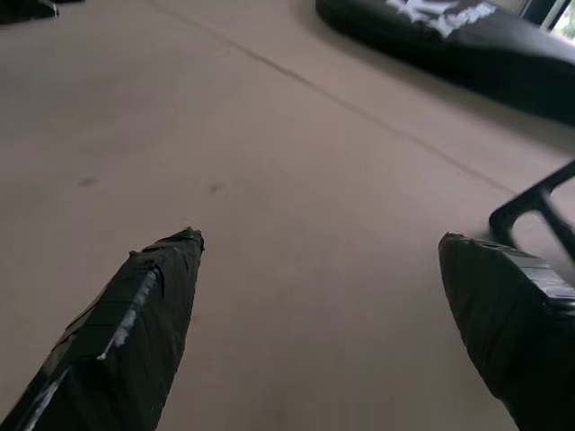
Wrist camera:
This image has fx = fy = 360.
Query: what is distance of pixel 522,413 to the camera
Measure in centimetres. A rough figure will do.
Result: It's roughly 7 cm from the lens.
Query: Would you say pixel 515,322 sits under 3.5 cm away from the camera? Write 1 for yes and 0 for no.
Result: 0
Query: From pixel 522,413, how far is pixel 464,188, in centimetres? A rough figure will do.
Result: Around 20 cm, point to point.
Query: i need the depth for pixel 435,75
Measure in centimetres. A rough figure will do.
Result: 36 cm.
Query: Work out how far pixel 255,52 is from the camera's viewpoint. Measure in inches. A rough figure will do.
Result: Roughly 14 in.
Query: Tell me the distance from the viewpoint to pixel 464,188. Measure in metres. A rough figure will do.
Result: About 0.24 m.
